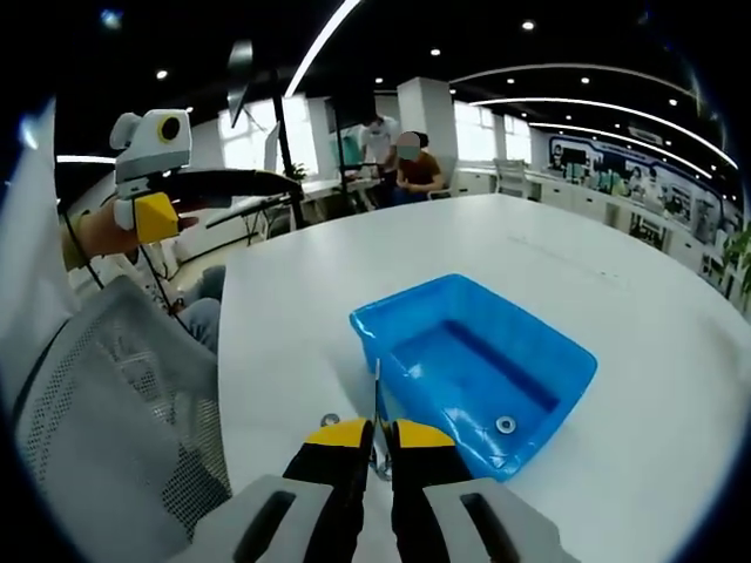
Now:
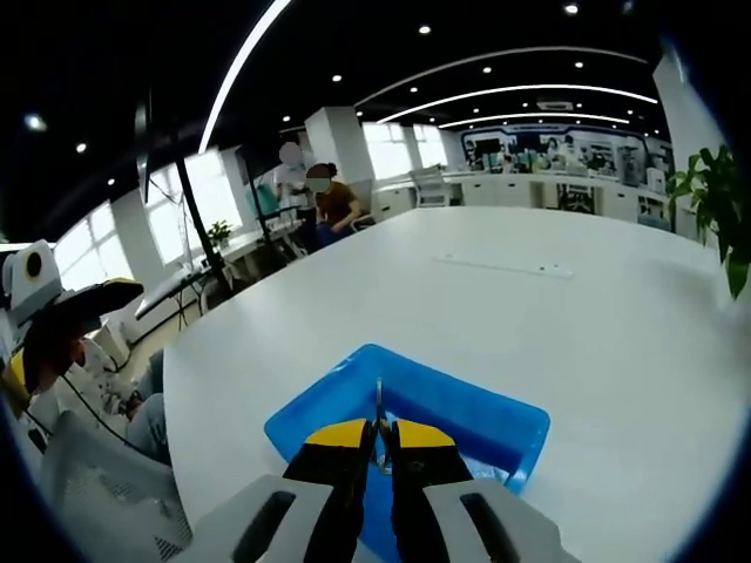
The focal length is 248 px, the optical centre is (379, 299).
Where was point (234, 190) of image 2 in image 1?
[316, 137]
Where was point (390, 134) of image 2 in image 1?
[480, 118]
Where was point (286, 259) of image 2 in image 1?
[357, 212]
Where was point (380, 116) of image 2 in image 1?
[473, 99]
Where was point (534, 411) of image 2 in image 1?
[586, 355]
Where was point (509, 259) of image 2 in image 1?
[576, 257]
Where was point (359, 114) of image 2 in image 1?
[453, 92]
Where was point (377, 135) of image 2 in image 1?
[467, 116]
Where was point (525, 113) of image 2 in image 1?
[615, 134]
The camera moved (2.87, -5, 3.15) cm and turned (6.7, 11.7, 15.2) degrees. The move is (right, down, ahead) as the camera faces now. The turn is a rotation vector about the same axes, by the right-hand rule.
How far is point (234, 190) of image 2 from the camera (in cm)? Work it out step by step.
In image 1: (316, 137)
Lens distortion: too large to triangulate
Depth by eye ~ 342.1 cm
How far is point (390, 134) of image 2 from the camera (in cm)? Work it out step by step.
In image 1: (480, 118)
Lens distortion: too large to triangulate
Depth by eye ~ 480.5 cm
